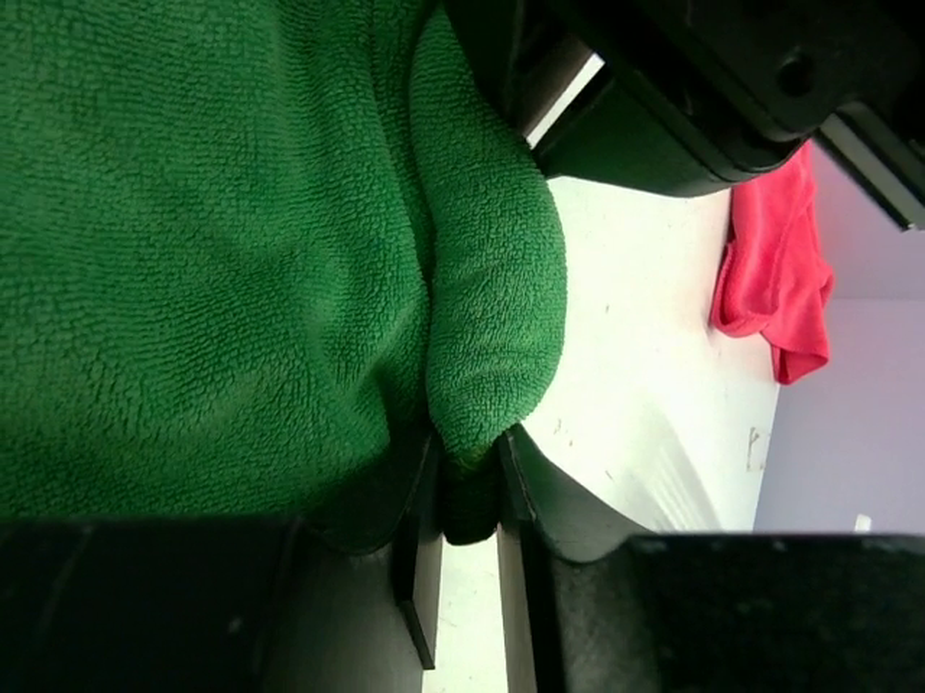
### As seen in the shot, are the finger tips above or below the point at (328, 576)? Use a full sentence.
In the shot, the finger tips are above the point at (328, 576).

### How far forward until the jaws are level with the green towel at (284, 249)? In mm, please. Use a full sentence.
Only counting the approach direction, the green towel at (284, 249) is forward of the fingertip plane by 5 millimeters.

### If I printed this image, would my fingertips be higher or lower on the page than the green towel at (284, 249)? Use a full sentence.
In the image, the fingertips appear lower than the green towel at (284, 249).

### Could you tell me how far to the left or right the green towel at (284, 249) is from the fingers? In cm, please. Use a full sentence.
The lateral move that lines the hand up with the green towel at (284, 249) is 3.6 centimeters left.

